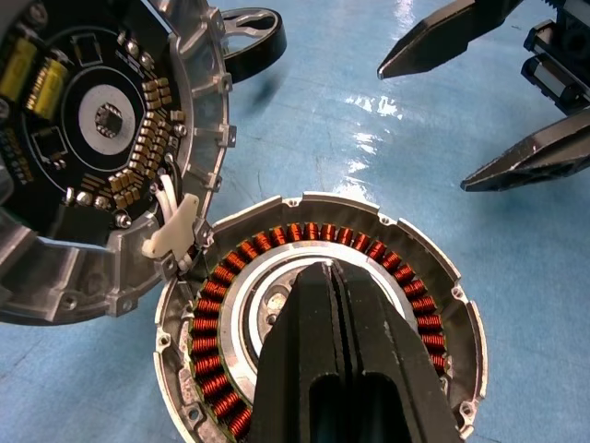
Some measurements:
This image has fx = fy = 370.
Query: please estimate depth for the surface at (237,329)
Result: Looks like 10.5 centimeters.
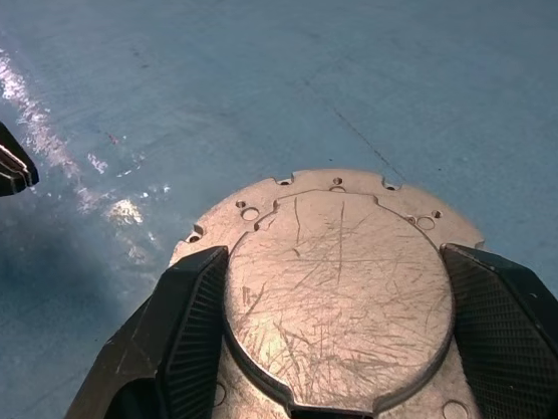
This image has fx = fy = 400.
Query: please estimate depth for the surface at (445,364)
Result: Looks like 8.5 centimeters.
